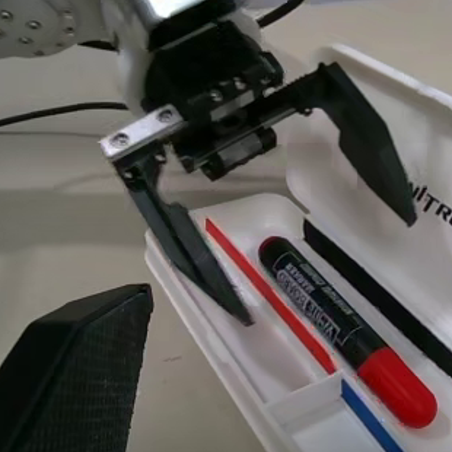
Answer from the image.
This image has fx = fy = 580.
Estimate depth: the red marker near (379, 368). The depth is 235 mm.
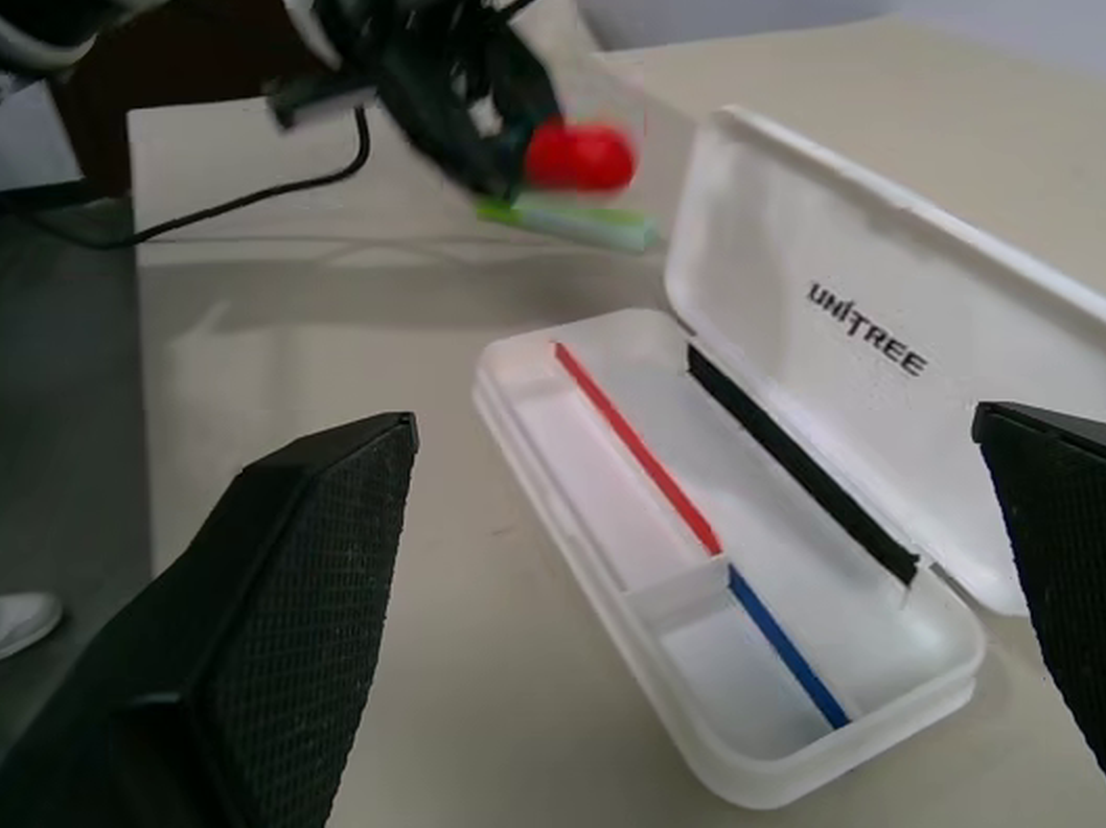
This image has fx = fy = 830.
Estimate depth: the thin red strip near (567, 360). The depth is 326 mm.
